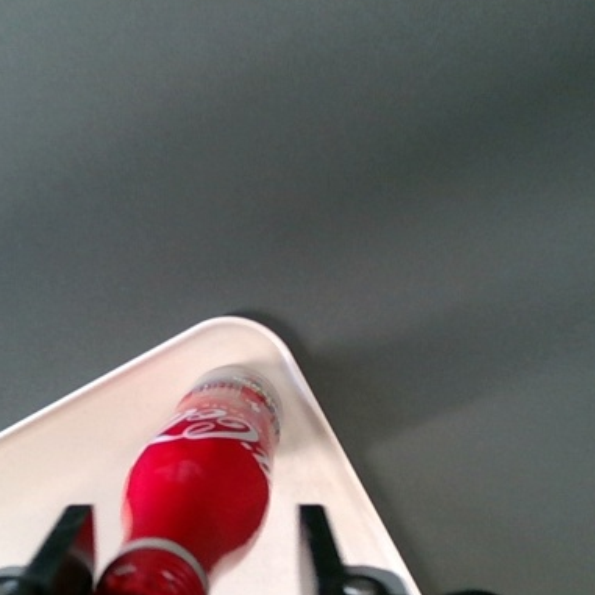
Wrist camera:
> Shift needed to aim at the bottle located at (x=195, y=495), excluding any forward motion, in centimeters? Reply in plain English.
Aligning the claw with the bottle located at (x=195, y=495) in the tool frame takes 0.1 cm to the right and 0.5 cm up.
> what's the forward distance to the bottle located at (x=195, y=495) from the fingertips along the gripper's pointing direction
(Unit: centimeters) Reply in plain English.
In the pointing direction, the distance still to close between the jaws and the bottle located at (x=195, y=495) is 1.3 cm.
